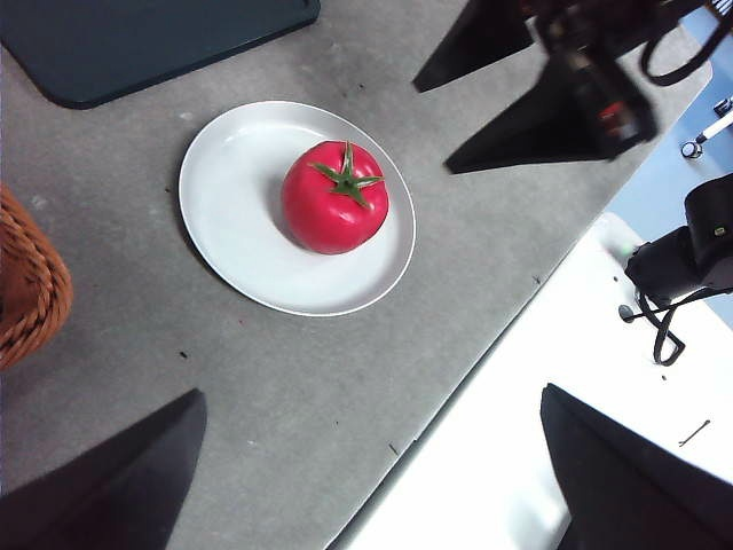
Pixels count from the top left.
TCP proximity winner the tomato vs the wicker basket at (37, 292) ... The wicker basket
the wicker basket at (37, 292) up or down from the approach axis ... Down
